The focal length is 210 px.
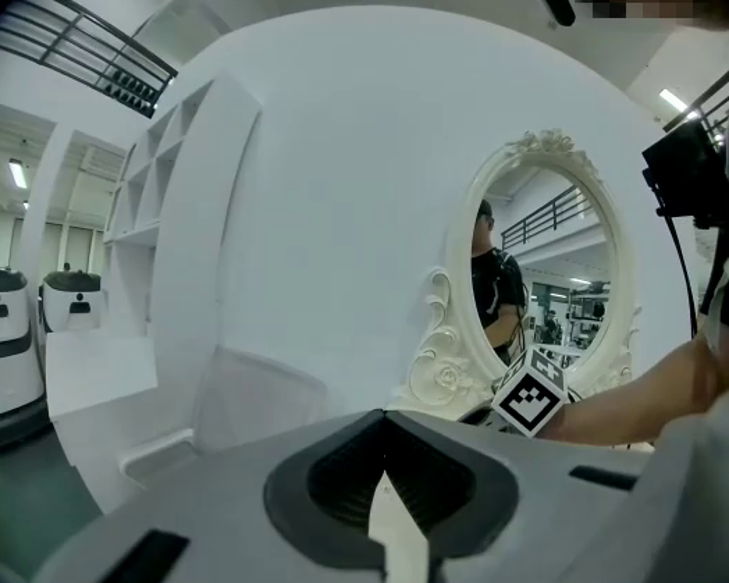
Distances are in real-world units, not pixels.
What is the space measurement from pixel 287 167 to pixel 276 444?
80.9 cm

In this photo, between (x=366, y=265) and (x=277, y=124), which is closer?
(x=366, y=265)

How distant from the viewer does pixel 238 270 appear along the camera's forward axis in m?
0.697

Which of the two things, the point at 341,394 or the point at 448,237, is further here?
the point at 341,394

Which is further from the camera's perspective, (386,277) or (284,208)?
(284,208)

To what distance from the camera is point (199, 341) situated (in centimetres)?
63.8

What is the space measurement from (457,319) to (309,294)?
0.408 metres

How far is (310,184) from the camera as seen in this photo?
630mm

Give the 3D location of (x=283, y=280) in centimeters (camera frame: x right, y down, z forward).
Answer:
(-25.3, -3.7, 63.7)

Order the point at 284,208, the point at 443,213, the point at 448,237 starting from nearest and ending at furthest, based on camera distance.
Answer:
1. the point at 448,237
2. the point at 443,213
3. the point at 284,208

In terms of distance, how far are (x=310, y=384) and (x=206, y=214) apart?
2.246 feet

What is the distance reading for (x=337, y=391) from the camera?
571 millimetres

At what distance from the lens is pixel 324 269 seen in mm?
597

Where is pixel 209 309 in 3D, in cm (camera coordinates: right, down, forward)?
(-57.7, 5.8, 68.7)

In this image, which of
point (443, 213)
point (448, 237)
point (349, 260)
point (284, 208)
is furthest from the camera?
point (284, 208)

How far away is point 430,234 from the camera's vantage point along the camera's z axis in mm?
516

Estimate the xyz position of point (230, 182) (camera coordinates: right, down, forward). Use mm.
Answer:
(-530, -434, 718)

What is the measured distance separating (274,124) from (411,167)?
0.617 metres

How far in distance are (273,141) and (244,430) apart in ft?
3.298

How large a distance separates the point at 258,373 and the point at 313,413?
221 mm

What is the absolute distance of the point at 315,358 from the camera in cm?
59.5

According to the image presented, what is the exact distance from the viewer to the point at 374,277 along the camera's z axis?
554 mm

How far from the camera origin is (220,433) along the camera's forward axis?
50.9 centimetres
